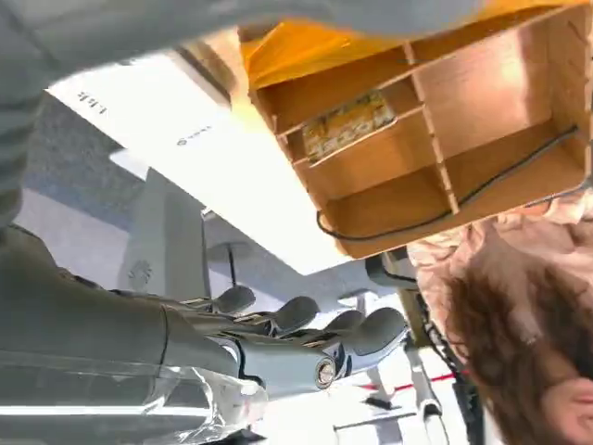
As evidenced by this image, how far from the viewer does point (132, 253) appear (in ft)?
4.137

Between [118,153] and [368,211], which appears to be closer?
[368,211]

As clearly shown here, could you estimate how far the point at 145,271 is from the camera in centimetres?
121.8

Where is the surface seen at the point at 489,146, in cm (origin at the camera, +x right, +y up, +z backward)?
(15.9, 6.2, -33.5)

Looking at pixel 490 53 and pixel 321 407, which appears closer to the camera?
pixel 490 53

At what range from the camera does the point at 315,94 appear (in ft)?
0.892

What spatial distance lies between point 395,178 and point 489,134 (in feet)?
0.270

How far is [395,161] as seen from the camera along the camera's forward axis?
1.137 feet

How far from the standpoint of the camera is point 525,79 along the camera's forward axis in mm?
301

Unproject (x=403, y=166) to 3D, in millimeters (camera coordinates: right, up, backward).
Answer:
(92, 49, -350)

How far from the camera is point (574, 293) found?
0.785 m

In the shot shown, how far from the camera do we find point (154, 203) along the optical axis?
4.336 ft

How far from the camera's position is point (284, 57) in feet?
0.834

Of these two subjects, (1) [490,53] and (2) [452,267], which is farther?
(2) [452,267]

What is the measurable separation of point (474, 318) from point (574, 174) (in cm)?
64.6

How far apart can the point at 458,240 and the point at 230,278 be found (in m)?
2.110

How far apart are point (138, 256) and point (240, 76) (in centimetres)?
105.0
